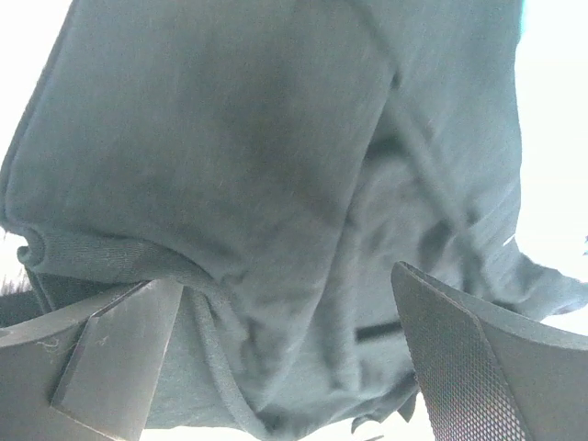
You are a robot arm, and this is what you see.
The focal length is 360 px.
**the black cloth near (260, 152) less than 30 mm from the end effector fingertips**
no

